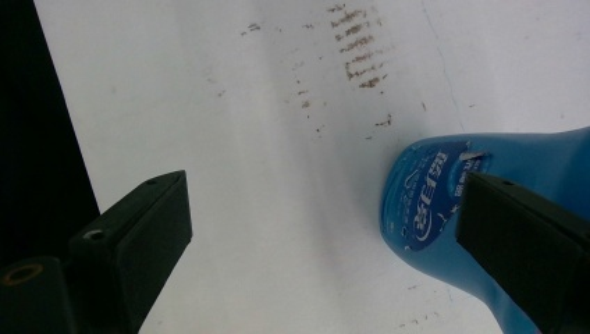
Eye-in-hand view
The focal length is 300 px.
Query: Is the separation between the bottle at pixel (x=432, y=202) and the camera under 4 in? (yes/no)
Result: no
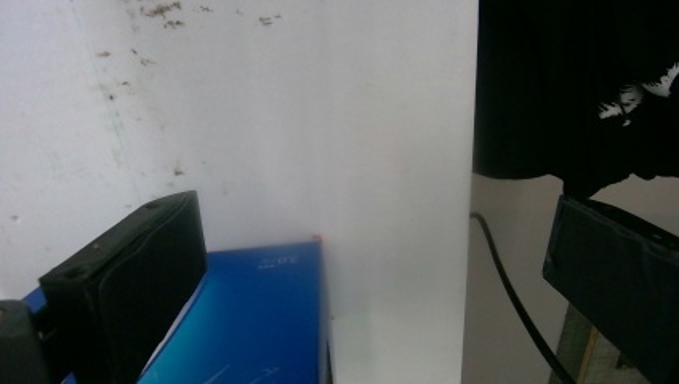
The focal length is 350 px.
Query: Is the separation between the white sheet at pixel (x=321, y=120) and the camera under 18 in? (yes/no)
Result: yes
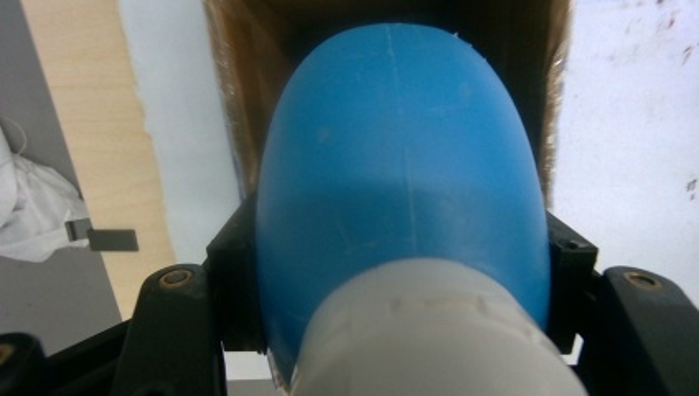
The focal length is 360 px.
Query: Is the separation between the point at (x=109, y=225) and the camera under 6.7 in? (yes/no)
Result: no
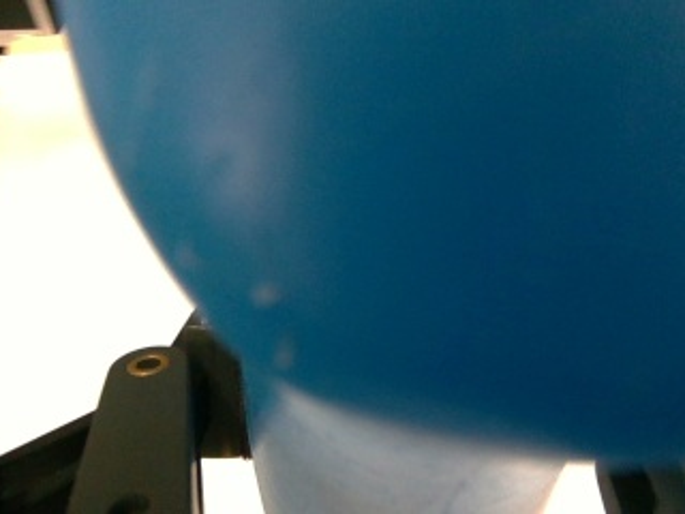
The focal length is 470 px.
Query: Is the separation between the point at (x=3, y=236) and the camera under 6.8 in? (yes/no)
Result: no
